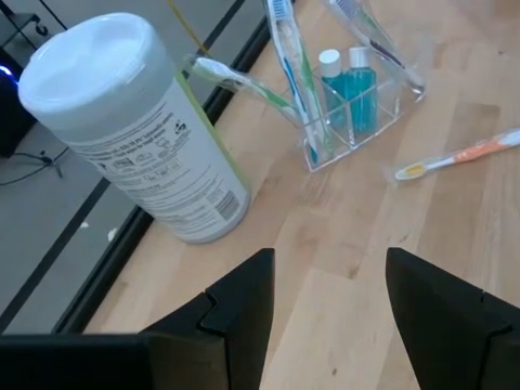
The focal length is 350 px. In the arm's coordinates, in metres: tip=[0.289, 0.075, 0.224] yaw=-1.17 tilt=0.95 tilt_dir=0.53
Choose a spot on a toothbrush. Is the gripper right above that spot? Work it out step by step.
Toothbrush: pixel (508, 140)
Going straight down, the gripper lands at: (360, 367)
Gap right in the image ≈ 0.181 m
Gap up in the image ≈ 0.214 m
Image right, in the arm's axes = (cos(yaw), sin(yaw)) = (cos(-1.17), sin(-1.17)) = (0.390, -0.921)
Image up, in the arm's axes = (-sin(yaw), cos(yaw)) = (0.921, 0.390)
Move = gap right · image right + gap up · image up = 0.181 · (0.390, -0.921) + 0.214 · (0.921, 0.390) = (0.268, -0.083) m
New position = tip + move = (0.289, 0.075) + (0.268, -0.083) = (0.557, -0.008) m
Distance to move = √(0.268² + (-0.083)²) = 0.281 m
Lined up (within 0.02 m)? 0.281 ≥ 0.02, so no
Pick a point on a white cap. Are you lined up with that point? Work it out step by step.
White cap: pixel (330, 59)
Going straight down, the gripper lands at: (360, 367)
Gap right in the image ≈ 0.003 m
Gap up in the image ≈ 0.280 m
Image right, in the arm's axes = (cos(yaw), sin(yaw)) = (cos(-1.17), sin(-1.17)) = (0.390, -0.921)
Image up, in the arm's axes = (-sin(yaw), cos(yaw)) = (0.921, 0.390)
Move = gap right · image right + gap up · image up = 0.003 · (0.390, -0.921) + 0.280 · (0.921, 0.390) = (0.259, 0.106) m
New position = tip + move = (0.289, 0.075) + (0.259, 0.106) = (0.548, 0.181) m
Distance to move = √(0.259² + 0.106²) = 0.280 m
Lined up (within 0.02 m)? 0.280 ≥ 0.02, so no
